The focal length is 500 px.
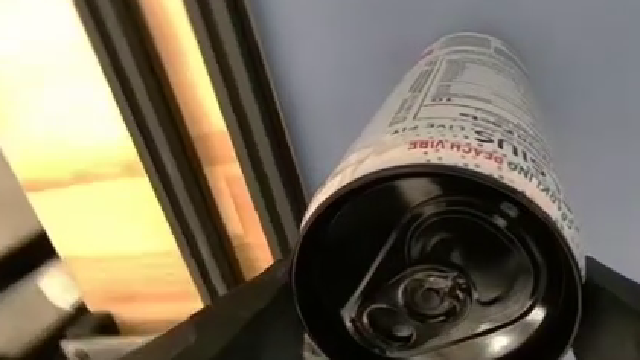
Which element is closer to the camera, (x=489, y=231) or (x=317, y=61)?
(x=489, y=231)

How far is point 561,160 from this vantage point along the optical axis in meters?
0.21

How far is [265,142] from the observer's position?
231 millimetres

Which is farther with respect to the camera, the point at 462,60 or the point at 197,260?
the point at 197,260

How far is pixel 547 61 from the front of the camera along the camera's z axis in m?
0.20

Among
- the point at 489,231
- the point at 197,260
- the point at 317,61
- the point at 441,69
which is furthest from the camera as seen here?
the point at 197,260

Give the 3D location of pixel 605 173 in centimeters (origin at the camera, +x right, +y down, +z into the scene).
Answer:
(13.0, -0.3, 20.9)

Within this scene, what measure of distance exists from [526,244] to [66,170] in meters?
0.25

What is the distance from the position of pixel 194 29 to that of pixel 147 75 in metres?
0.03

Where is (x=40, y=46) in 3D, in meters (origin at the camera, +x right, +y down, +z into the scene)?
(-0.125, -0.060, 0.244)

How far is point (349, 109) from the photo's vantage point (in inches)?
9.12

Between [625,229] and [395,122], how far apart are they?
175 millimetres

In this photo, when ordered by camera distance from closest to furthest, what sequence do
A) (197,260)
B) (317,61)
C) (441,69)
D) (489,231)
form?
(489,231), (441,69), (317,61), (197,260)

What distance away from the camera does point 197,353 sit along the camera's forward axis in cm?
6.7

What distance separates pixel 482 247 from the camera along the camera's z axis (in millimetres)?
86

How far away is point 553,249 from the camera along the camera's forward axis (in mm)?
82

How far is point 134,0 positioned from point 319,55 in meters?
0.08

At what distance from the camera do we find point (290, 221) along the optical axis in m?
0.25

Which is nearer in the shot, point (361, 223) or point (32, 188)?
point (361, 223)

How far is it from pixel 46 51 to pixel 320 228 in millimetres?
208

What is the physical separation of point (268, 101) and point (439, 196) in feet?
0.52

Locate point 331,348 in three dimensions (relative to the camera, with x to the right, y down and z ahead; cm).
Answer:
(0.2, 3.4, 9.8)

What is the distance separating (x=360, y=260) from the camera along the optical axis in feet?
0.30
